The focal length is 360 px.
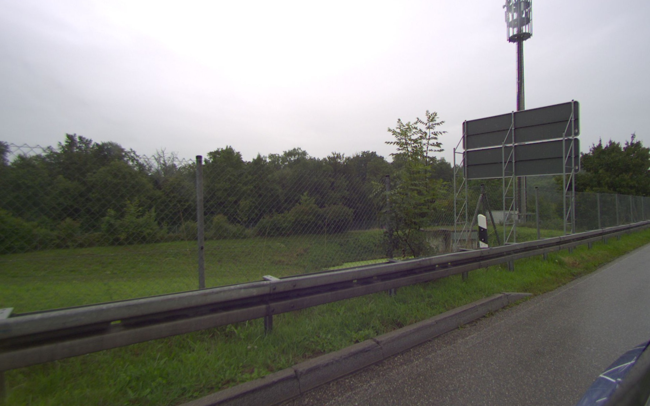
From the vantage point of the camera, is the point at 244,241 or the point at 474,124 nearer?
the point at 474,124

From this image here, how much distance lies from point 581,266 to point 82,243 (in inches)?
1566

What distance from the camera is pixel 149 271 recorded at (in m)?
33.9

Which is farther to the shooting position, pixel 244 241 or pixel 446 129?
pixel 244 241

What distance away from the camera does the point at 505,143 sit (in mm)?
14923

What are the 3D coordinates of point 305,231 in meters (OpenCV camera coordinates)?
(-2.72, 3.93, 51.18)

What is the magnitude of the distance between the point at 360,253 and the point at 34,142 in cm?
4813

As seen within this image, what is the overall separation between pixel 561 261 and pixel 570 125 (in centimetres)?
717

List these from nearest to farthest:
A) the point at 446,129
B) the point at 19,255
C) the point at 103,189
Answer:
the point at 446,129 < the point at 19,255 < the point at 103,189

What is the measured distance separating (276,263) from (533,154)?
32362 millimetres

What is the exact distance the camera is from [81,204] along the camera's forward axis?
4928 centimetres

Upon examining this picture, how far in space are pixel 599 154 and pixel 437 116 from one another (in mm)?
33717

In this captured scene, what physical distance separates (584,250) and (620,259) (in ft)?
3.06

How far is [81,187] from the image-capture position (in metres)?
51.2

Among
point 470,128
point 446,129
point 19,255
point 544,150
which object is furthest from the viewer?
point 19,255

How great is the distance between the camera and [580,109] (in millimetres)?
12983

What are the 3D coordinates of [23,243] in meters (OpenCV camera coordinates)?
(-27.14, 3.51, 32.10)

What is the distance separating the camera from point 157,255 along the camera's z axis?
1443 inches

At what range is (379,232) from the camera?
5.32 meters

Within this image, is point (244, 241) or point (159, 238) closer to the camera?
point (159, 238)

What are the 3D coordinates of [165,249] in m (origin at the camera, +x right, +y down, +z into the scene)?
(-16.89, 4.75, 37.84)

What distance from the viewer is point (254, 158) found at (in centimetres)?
6670

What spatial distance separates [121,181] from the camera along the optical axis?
51580 millimetres
